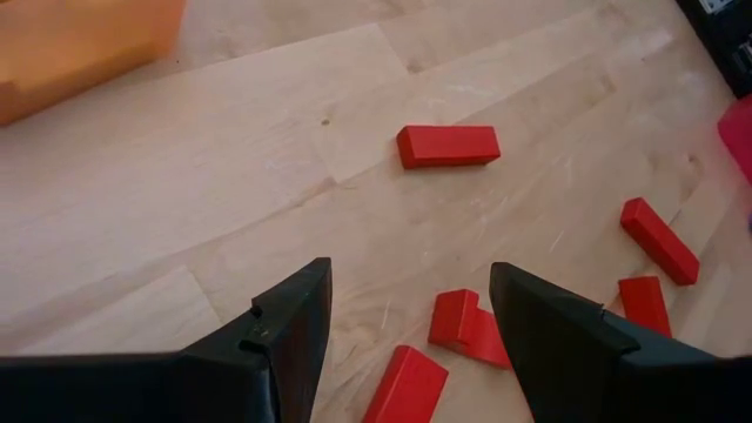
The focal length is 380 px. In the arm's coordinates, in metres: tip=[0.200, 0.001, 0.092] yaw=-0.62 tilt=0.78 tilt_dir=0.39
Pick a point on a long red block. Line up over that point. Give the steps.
Long red block: at (640, 293)
Where the gripper would land: (303, 303)
Error right in the picture ~ 0.275 m
Error up in the picture ~ 0.012 m
Picture right, in the arm's axes = (cos(yaw), sin(yaw)) = (cos(-0.62), sin(-0.62)) = (0.814, -0.581)
Picture up, in the arm's axes = (-sin(yaw), cos(yaw)) = (0.581, 0.814)
Move = error right * picture right + error up * picture up = 0.275 * (0.814, -0.581) + 0.012 * (0.581, 0.814) = (0.231, -0.150) m
Goal = tip + move = (0.200, 0.001) + (0.231, -0.150) = (0.431, -0.149) m
Distance to move = sqrt(0.231**2 + (-0.150)**2) = 0.275 m
Lined up to begin with (within 0.02 m)? 0.275 >= 0.02, so no
